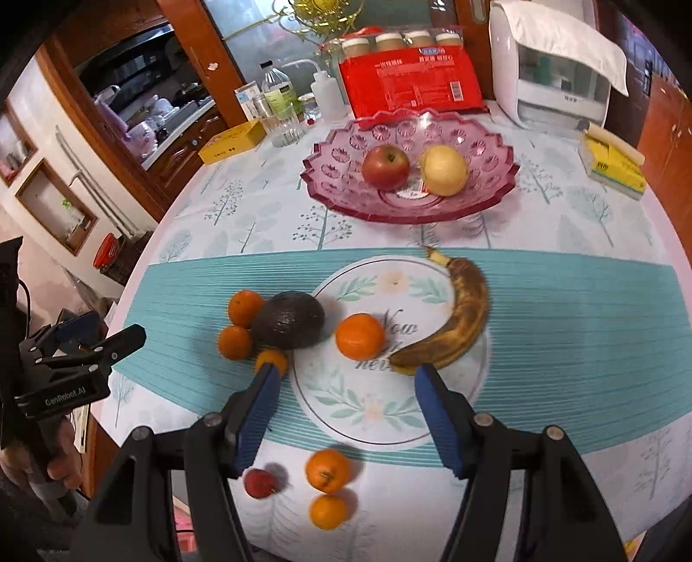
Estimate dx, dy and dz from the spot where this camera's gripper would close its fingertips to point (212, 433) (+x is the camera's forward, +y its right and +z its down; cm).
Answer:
(-6.1, -4.4, 0.7)

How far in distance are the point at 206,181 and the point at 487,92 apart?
747 mm

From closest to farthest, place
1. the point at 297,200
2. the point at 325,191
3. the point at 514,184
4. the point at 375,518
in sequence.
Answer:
1. the point at 375,518
2. the point at 514,184
3. the point at 325,191
4. the point at 297,200

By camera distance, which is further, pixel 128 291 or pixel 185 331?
pixel 128 291

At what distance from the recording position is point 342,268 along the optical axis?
1.008 ft

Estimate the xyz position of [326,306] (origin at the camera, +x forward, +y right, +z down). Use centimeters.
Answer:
(28.8, -2.2, 1.0)

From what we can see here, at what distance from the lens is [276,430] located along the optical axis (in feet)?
0.768

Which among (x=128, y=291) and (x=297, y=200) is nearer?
(x=297, y=200)

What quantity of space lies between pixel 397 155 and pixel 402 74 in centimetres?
25.1

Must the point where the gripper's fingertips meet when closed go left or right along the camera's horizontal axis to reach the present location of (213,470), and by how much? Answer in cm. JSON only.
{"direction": "left", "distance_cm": 3.8}

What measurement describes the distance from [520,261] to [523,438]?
250 millimetres

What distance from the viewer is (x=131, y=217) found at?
110.8cm

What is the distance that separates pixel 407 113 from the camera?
1.139 ft

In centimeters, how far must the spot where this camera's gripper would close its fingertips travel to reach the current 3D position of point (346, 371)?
12.4

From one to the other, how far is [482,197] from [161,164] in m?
1.571

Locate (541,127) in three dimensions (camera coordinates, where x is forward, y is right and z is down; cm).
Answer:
(35.0, 40.5, -35.3)

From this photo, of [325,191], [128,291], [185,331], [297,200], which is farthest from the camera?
[128,291]

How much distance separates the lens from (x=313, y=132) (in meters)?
0.516

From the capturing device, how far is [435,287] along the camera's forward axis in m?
0.267

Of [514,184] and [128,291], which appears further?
[128,291]

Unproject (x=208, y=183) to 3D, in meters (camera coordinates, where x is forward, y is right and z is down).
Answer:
(0.535, -0.337, -0.278)

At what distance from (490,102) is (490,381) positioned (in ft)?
2.128

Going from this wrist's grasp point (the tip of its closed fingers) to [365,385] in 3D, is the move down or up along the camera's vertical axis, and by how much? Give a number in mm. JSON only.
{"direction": "down", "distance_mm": 46}

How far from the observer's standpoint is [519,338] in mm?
217

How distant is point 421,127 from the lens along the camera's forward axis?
35.1 cm

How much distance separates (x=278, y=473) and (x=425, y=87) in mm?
645

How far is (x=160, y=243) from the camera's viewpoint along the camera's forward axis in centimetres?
47.0
